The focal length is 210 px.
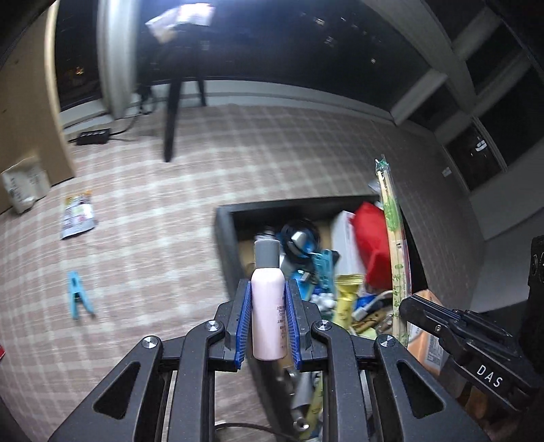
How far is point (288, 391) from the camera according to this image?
0.559 ft

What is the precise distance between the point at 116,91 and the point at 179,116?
12.6 centimetres

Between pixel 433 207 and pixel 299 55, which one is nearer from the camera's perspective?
pixel 299 55

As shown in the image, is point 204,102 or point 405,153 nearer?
point 204,102

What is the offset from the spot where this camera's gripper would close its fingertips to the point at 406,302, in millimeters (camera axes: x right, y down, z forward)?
(109, 21, 1)

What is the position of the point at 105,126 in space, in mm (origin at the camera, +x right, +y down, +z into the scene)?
(-274, -175, 238)

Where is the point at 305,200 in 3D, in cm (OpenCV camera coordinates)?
(4.5, -3.7, 25.2)

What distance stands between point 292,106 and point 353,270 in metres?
0.37

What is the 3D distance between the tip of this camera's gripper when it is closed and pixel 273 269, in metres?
0.02

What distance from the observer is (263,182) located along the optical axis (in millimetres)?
299

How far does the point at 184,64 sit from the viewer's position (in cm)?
17.5

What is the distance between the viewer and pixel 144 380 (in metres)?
0.04

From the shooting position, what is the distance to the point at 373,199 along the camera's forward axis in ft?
1.00

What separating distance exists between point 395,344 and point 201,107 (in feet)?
1.33

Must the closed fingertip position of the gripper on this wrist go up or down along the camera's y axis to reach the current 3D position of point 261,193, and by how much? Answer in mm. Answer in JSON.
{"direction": "up", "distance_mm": 87}

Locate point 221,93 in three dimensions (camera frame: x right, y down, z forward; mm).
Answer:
(-92, -268, 337)

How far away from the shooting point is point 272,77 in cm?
37.9

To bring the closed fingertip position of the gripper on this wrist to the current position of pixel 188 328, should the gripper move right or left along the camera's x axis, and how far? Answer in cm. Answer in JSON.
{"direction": "left", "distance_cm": 8.6}

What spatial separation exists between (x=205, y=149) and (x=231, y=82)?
0.19 m

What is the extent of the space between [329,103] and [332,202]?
0.38 meters

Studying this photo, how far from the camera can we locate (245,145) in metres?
0.32

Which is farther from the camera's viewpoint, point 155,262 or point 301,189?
point 301,189

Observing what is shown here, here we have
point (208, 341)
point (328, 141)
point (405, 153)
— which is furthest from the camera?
point (405, 153)

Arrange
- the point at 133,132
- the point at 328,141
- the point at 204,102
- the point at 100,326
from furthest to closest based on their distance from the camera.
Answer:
the point at 328,141
the point at 204,102
the point at 133,132
the point at 100,326

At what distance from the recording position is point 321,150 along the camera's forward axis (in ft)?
1.25

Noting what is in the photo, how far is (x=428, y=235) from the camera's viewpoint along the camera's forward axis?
43.1 cm

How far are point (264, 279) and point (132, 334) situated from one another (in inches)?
6.93
